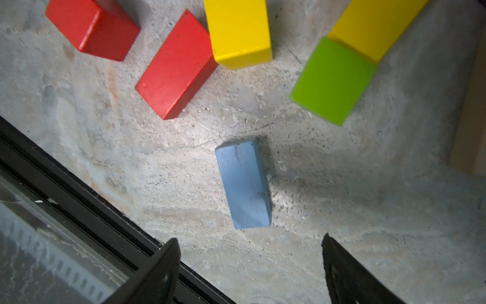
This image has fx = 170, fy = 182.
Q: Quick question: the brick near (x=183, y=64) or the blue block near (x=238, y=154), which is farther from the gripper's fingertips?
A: The brick.
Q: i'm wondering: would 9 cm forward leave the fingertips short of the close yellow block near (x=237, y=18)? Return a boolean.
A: False
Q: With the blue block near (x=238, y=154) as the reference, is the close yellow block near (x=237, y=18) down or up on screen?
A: Up.
